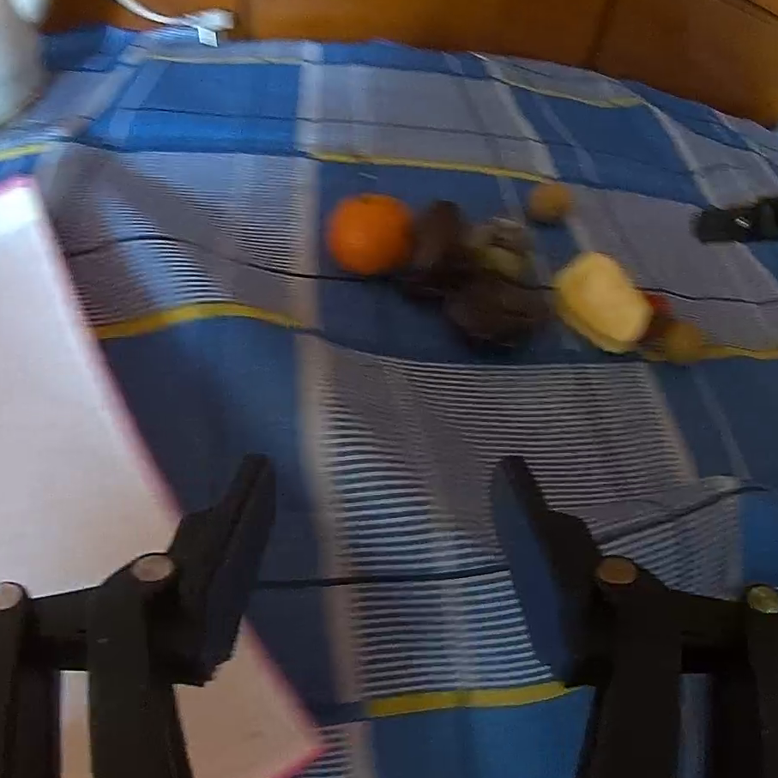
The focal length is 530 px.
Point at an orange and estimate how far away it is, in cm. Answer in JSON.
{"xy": [369, 235], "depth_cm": 24.7}
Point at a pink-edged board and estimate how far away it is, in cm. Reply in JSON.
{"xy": [2, 459], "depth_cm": 16.8}
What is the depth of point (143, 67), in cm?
38.8
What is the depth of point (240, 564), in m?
0.085
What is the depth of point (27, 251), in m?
0.236
